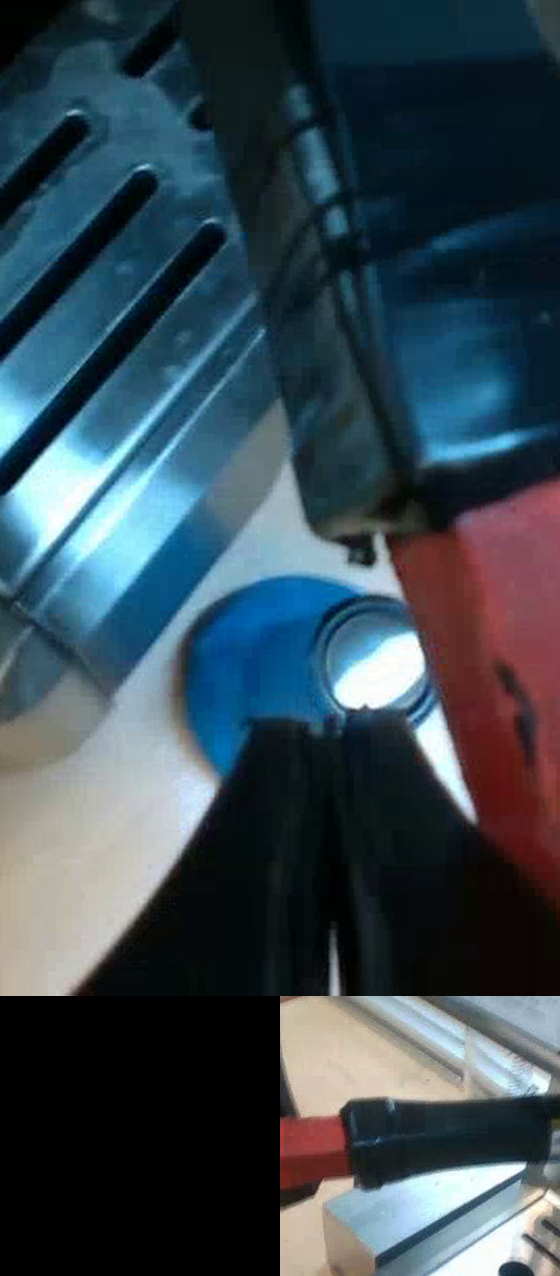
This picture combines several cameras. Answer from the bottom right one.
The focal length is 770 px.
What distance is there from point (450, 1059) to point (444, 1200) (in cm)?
19.3

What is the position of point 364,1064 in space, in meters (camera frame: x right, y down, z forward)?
(-0.047, -0.059, 0.636)

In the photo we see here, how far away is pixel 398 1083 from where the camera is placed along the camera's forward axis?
61.7 cm

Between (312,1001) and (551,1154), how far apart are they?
460 millimetres

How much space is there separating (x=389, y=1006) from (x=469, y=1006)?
16.12 inches

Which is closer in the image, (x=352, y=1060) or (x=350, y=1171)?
(x=350, y=1171)

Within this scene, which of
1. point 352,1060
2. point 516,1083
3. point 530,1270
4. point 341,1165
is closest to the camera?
point 341,1165

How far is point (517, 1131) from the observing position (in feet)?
0.954

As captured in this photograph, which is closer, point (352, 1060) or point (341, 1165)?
point (341, 1165)

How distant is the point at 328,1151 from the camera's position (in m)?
0.278

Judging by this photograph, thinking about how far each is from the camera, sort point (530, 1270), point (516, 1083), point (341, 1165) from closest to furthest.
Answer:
1. point (341, 1165)
2. point (530, 1270)
3. point (516, 1083)

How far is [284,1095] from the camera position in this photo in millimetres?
287

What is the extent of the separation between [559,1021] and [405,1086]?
389mm

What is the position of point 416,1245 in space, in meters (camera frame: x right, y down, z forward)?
(-0.002, 0.059, 0.418)

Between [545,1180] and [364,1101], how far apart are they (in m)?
0.190

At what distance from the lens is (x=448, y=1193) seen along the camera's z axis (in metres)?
0.449

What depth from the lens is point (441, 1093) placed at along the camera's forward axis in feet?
1.994

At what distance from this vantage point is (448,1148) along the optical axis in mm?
284

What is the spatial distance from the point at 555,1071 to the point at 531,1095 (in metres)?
0.065

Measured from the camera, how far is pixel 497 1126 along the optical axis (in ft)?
0.948

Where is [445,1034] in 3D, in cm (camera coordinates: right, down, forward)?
(2.1, -8.3, 62.7)

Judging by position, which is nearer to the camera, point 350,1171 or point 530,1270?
point 350,1171

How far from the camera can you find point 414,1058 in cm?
64.2
